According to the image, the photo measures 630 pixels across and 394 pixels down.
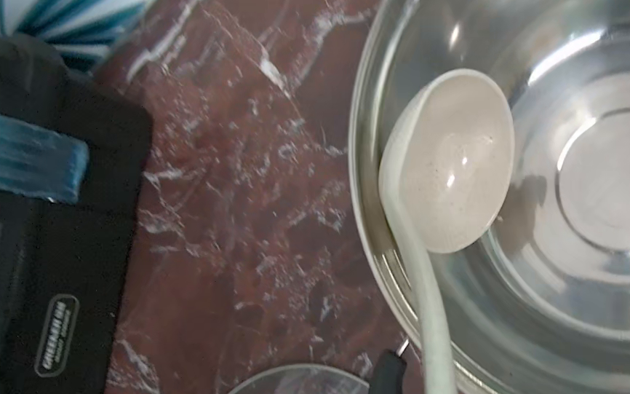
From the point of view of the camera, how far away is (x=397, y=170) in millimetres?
220

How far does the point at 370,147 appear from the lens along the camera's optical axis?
246 mm

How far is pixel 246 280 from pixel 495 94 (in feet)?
0.852

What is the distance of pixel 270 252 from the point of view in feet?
1.363

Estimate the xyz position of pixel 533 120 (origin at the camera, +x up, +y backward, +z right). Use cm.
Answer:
(4.8, -30.5, 14.5)

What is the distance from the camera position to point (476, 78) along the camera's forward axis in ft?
0.769

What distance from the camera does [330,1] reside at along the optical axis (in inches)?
16.80

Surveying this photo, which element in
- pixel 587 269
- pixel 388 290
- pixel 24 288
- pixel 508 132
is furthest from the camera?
pixel 24 288

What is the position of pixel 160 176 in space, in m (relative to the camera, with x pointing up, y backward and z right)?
(0.015, -0.499, -0.131)

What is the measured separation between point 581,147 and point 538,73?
2.09 inches

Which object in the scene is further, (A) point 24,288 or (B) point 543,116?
(A) point 24,288

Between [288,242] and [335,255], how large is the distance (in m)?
0.045

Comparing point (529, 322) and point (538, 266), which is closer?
point (529, 322)

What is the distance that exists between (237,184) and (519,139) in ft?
0.793

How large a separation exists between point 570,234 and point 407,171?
0.132 meters

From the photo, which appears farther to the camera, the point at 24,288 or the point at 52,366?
the point at 52,366

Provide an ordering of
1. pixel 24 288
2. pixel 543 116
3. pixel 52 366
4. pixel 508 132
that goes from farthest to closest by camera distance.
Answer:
pixel 52 366
pixel 24 288
pixel 543 116
pixel 508 132

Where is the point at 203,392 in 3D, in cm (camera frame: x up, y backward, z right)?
(-15.2, -42.8, -8.6)

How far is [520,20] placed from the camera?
10.67 inches

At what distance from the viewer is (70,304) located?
45.5cm

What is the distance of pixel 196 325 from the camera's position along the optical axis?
17.50 inches

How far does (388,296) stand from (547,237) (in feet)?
0.446

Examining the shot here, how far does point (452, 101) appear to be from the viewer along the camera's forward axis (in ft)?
0.779
